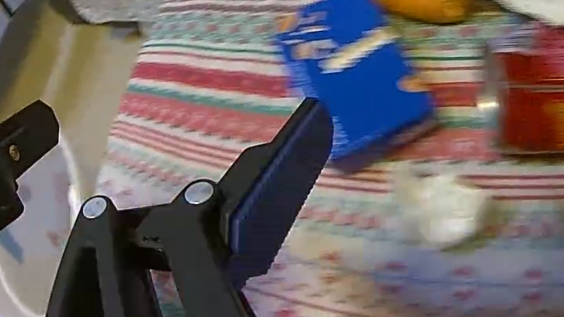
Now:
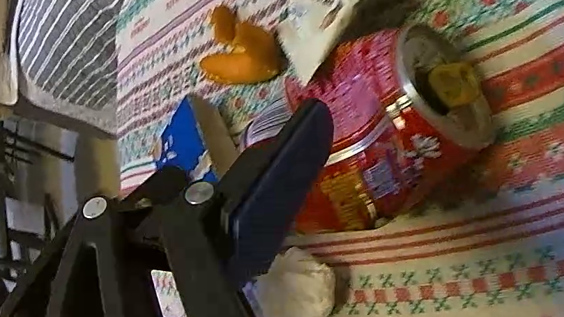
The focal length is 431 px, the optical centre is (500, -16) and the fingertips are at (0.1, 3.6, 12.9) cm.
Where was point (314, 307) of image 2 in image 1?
[461, 227]
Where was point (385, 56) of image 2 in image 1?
out of view
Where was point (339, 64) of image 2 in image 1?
out of view
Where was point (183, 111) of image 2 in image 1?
[332, 5]
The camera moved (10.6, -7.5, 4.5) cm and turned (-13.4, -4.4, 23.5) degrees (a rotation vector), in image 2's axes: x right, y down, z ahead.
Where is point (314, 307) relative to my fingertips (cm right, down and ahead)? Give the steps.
In image 1: (461, 227)
Lens distortion: too large to triangulate
Estimated depth ≈ 12.9 cm
Right of the camera ≈ -7.8 cm
Down from the camera ≈ 13.5 cm
From the fingertips = (right, down, depth) − fingertips = (-7.8, 13.5, 12.9) − (0.1, 3.6, 12.9) = (-7.9, 9.9, 0.0) cm
Between the fingers? no
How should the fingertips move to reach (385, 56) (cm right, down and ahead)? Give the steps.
In image 1: out of view, so can't triangulate
Estimated depth ≈ 12.5 cm
Right of the camera ≈ -3.5 cm
Down from the camera ≈ 2.2 cm
From the fingertips = (right, down, depth) − fingertips = (-3.5, 2.2, 12.5) − (0.1, 3.6, 12.9) = (-3.6, -1.4, -0.4) cm
Between the fingers? maybe
